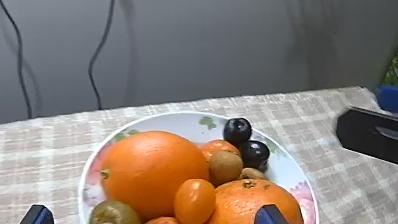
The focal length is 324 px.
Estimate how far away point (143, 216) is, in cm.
20.0
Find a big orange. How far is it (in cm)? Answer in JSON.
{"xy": [153, 174], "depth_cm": 19.6}
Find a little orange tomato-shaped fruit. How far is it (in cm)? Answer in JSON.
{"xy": [193, 203], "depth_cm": 18.0}
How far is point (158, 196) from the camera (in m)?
0.196
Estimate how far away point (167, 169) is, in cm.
19.8
